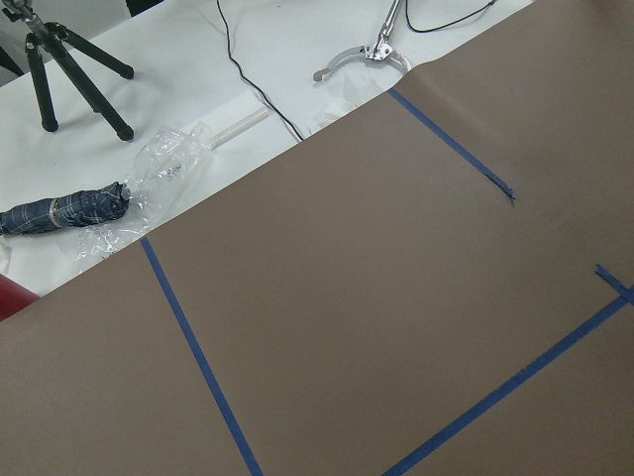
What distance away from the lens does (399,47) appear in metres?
0.864

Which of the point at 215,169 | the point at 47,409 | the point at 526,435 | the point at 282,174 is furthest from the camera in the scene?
the point at 215,169

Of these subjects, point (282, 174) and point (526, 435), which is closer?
point (526, 435)

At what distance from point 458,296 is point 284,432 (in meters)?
0.228

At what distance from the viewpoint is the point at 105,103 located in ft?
2.669

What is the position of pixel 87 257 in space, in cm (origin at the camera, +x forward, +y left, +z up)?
(72.3, 36.0, -2.6)

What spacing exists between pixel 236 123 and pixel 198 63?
20.4cm

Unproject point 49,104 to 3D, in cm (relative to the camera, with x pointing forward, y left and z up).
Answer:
(87.8, 51.3, 26.0)

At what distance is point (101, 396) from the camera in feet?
1.665

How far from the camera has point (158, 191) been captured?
0.756 metres

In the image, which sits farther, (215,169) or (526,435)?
(215,169)

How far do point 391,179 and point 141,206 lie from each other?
1.357ft

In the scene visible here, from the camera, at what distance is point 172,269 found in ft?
1.884

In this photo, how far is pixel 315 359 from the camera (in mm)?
486

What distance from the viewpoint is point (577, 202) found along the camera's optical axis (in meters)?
0.524

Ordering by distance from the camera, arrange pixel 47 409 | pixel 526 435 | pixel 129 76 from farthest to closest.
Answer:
pixel 129 76 > pixel 47 409 > pixel 526 435

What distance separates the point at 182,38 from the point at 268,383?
2.659 ft

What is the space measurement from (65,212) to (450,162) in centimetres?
59.2

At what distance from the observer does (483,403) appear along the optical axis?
0.437 metres

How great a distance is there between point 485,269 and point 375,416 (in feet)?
0.647

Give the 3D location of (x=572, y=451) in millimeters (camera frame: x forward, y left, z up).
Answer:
(405, -225, -186)

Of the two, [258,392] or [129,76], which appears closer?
[258,392]

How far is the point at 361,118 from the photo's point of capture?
645 millimetres
